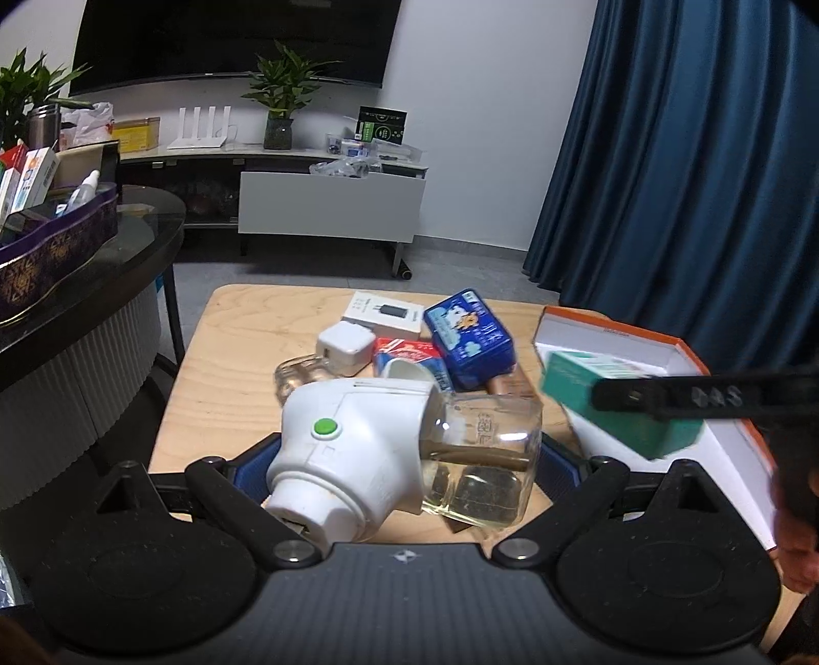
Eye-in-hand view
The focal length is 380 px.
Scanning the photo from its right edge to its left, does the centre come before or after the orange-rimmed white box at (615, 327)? after
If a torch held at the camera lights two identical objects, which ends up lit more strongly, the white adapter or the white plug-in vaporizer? the white plug-in vaporizer
